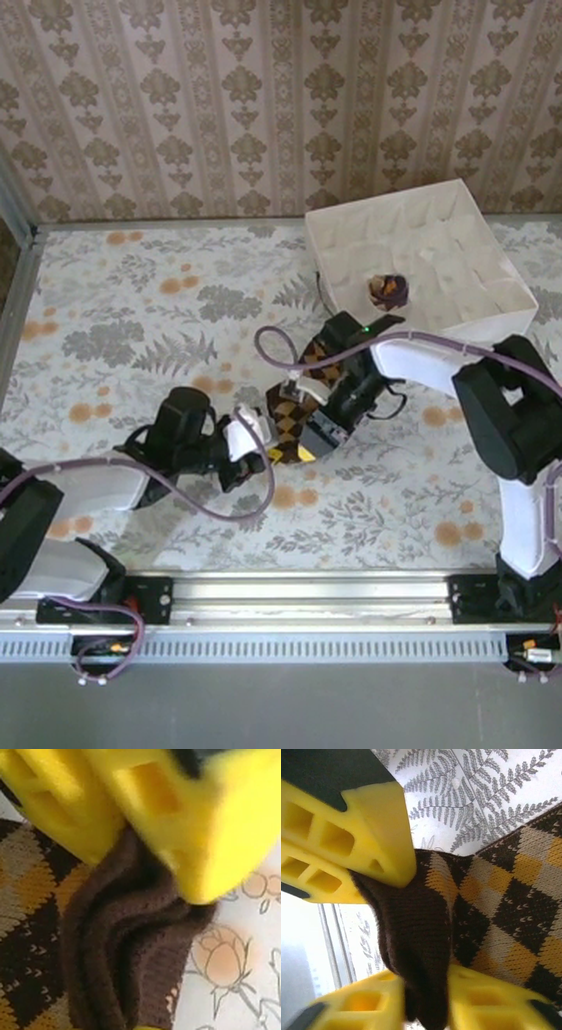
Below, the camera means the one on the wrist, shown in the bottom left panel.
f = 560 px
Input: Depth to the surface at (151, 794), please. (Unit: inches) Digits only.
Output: 3
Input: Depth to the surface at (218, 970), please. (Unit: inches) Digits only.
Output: 6
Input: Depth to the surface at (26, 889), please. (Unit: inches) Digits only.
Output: 6
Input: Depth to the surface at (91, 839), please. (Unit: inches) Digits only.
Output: 4
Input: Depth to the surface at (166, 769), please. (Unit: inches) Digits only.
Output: 3
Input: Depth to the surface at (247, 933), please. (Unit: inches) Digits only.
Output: 7
